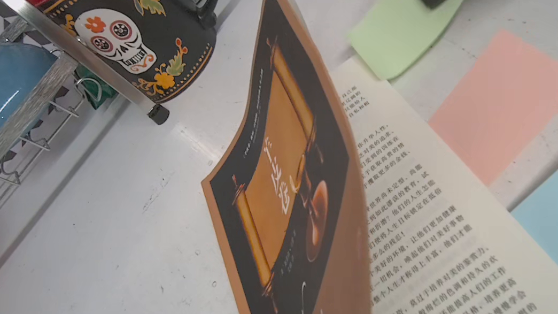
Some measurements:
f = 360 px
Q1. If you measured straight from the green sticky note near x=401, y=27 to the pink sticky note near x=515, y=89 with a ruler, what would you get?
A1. About 8.8 cm, straight-line.

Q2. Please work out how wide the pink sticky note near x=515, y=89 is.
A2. About 7.0 cm across.

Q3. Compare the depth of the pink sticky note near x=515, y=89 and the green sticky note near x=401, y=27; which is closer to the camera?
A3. The pink sticky note sits closer.

